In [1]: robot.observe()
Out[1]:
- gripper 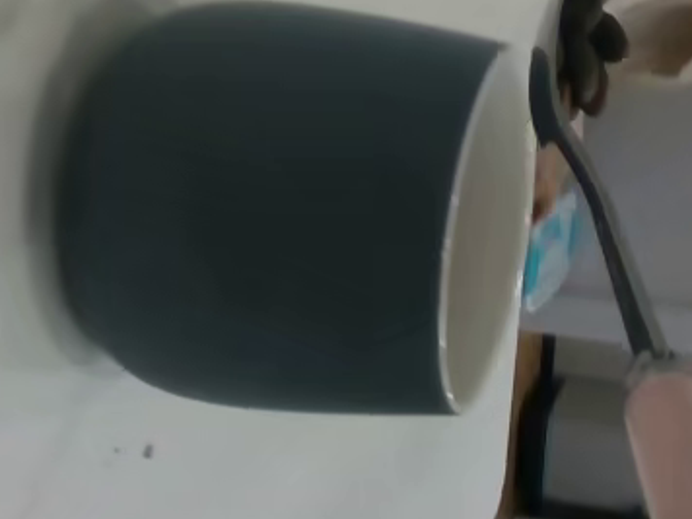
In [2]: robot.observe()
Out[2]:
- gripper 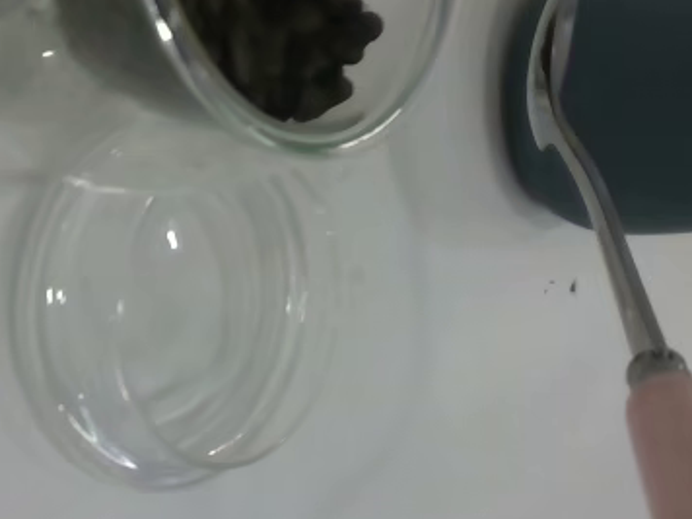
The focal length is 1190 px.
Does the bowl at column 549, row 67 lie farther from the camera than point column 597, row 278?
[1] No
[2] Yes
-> [1]
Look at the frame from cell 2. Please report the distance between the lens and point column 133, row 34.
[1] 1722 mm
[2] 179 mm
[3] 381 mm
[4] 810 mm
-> [2]
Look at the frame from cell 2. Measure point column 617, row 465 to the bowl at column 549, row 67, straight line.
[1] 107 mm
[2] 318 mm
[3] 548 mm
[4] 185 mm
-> [4]
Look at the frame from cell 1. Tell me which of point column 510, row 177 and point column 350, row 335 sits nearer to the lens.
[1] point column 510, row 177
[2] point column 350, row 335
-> [2]
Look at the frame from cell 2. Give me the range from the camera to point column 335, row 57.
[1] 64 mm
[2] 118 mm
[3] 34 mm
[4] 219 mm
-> [4]
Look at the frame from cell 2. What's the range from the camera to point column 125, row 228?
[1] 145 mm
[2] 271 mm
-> [2]
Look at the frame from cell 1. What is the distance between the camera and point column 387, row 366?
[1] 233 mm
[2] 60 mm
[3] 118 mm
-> [1]
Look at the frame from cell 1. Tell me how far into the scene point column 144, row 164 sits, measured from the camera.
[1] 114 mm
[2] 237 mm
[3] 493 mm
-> [2]
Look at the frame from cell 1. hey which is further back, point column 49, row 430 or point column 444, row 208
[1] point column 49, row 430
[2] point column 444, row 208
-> [1]
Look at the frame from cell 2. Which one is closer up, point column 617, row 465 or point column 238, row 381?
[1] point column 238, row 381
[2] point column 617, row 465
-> [1]
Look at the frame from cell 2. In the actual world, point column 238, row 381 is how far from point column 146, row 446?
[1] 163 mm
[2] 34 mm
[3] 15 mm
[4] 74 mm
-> [2]
